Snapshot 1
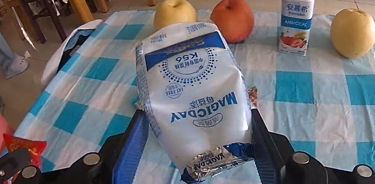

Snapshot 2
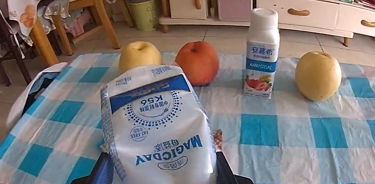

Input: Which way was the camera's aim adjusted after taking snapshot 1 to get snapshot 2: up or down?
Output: up
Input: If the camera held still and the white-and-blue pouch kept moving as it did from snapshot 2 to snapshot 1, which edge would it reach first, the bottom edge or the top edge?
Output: the top edge
